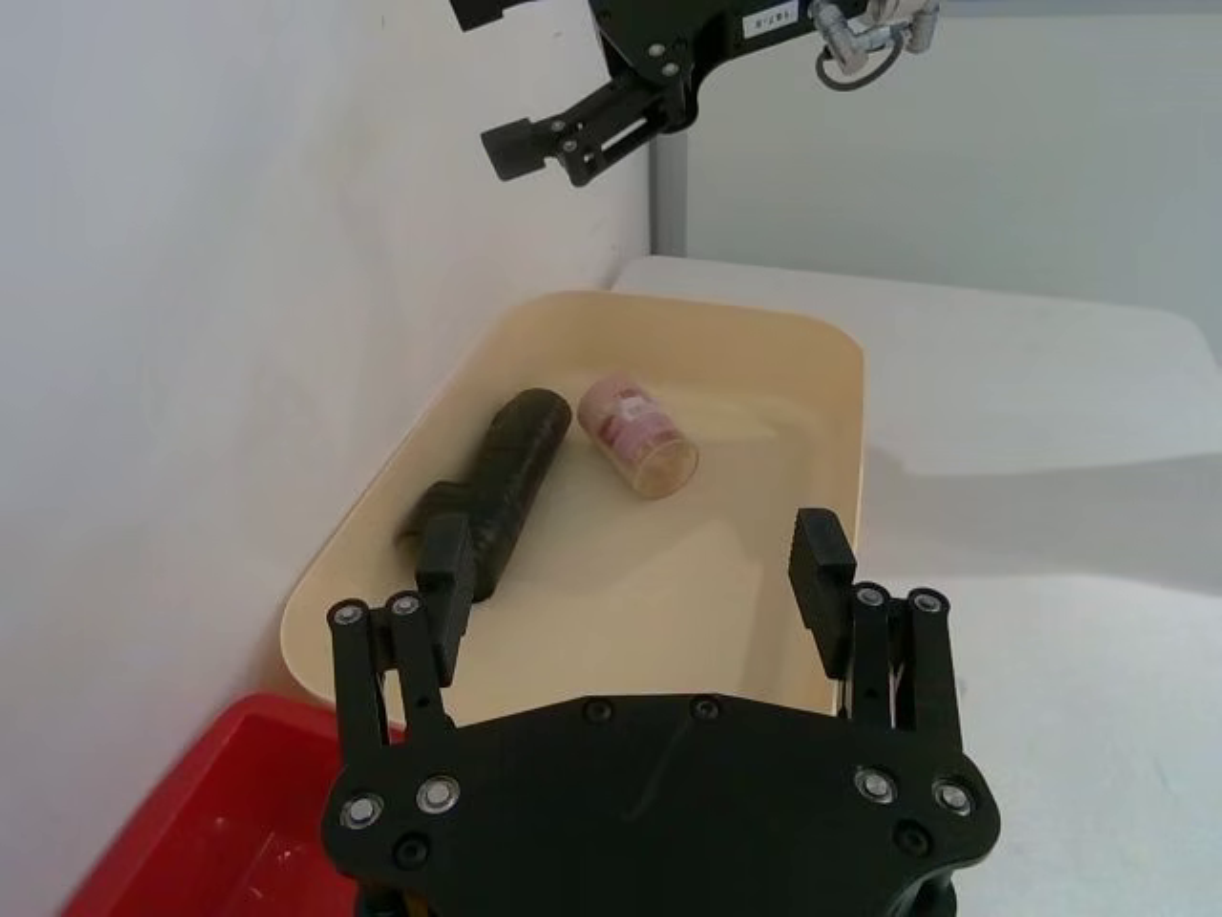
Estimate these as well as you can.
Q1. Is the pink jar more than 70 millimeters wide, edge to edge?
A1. No

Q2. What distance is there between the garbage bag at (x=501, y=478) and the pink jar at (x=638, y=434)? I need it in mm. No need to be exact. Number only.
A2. 93

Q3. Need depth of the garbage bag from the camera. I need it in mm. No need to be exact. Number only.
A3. 439

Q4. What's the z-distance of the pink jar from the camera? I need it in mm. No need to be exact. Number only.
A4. 476

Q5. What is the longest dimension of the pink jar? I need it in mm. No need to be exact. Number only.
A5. 90

